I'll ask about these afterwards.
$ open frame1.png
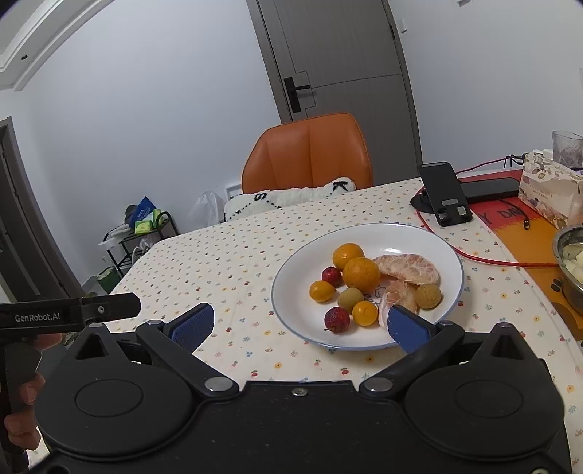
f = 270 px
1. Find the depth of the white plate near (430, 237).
30.1 centimeters
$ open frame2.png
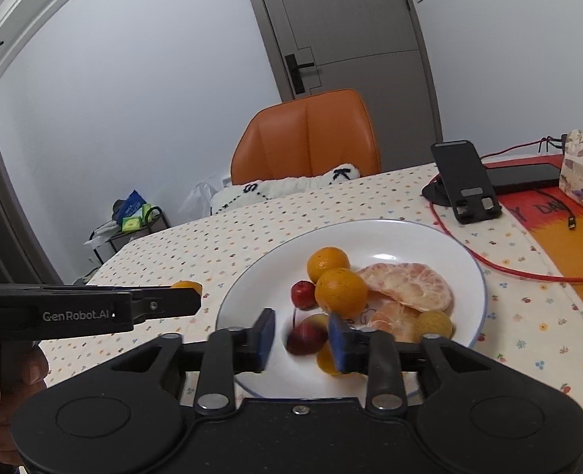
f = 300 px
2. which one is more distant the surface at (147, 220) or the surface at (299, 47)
The surface at (147, 220)
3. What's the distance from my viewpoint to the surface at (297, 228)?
41.3 centimeters
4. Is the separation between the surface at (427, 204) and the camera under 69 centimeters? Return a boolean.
True
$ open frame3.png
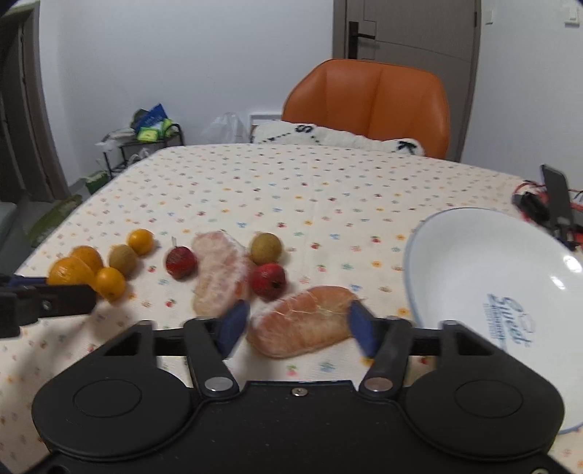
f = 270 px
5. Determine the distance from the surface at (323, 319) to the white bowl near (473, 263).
14.3 centimeters
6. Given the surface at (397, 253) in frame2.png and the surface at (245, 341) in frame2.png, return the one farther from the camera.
The surface at (397, 253) in frame2.png
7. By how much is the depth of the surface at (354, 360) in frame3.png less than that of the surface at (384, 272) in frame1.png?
15.1 centimeters
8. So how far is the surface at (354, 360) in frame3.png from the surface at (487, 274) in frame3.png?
13.9 centimeters
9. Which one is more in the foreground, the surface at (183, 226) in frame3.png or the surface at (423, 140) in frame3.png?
The surface at (183, 226) in frame3.png
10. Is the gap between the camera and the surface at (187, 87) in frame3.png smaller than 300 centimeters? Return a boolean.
True
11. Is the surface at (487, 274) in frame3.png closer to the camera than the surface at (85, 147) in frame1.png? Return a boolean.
True
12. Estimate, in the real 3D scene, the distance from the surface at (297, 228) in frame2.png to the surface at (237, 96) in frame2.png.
144.2 centimeters
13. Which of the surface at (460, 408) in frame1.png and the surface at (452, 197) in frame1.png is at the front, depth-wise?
The surface at (460, 408) in frame1.png
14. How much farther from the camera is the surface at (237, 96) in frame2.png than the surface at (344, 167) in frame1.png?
76.2 centimeters
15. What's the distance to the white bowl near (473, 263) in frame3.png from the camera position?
19.7 centimeters
